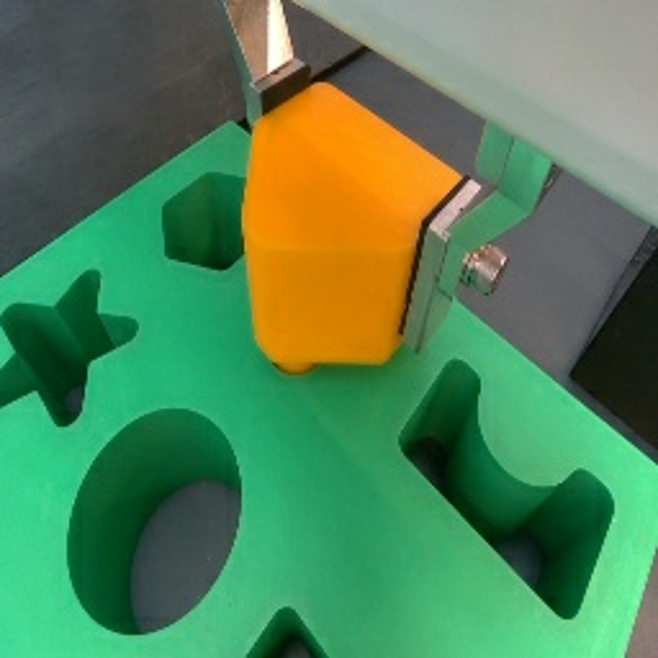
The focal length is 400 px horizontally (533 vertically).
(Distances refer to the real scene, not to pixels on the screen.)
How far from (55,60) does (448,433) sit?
0.279 metres

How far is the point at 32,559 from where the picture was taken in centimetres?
11.9

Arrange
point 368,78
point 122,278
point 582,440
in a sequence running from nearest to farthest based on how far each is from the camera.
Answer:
point 582,440 → point 122,278 → point 368,78

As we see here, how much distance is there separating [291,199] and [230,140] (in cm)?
11.8

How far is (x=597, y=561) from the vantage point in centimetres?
11.9

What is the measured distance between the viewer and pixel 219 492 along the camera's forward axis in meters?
0.176

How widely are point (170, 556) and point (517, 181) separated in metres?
0.160

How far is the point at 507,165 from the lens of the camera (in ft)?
0.309

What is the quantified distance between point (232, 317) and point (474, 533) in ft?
0.339

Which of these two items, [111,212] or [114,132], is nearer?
[111,212]

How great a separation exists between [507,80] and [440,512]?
95 millimetres

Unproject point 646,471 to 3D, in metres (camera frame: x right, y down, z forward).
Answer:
(0.107, 0.035, 0.132)

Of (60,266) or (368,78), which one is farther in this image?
(368,78)

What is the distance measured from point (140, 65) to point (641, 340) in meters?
0.315

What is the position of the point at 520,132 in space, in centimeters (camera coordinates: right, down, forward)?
(3.4, -2.6, 6.8)

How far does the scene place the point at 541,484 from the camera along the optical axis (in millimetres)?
130

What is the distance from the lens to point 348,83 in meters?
0.332

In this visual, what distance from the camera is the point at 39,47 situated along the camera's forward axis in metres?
0.240

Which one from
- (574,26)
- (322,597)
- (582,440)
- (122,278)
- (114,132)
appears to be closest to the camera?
(574,26)

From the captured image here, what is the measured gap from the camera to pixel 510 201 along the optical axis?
0.317ft

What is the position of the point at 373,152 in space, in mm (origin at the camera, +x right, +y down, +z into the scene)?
(17, -44, 131)

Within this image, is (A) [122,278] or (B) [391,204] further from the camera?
(A) [122,278]

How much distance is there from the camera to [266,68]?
135 millimetres
